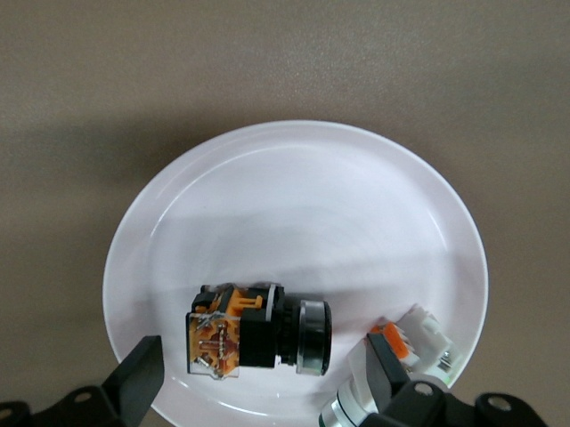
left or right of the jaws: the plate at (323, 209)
Right.

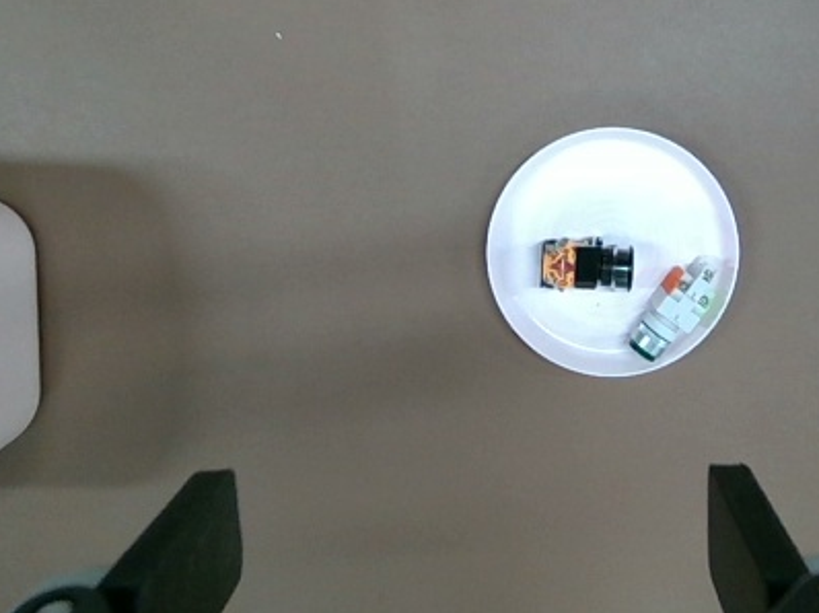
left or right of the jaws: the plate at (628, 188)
Right.

